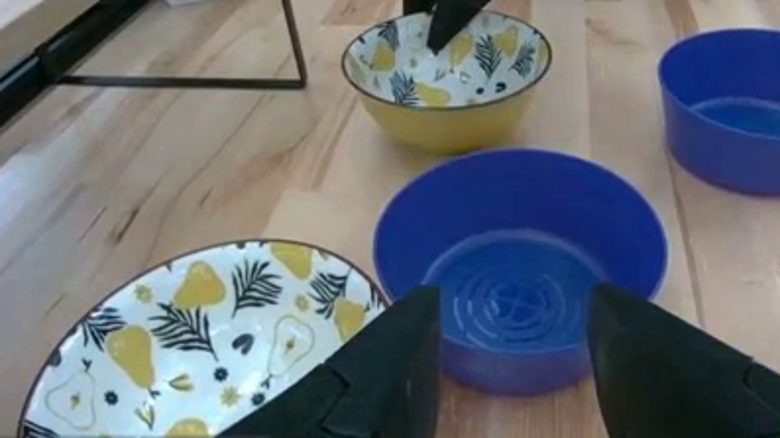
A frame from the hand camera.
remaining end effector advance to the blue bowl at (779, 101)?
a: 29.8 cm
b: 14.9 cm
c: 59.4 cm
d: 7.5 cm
a: 29.8 cm
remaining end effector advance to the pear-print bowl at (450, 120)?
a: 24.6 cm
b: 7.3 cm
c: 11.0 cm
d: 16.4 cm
a: 24.6 cm
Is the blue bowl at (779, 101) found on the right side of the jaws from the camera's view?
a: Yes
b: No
a: Yes
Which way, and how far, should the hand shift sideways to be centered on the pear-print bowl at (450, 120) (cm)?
left by 1.7 cm
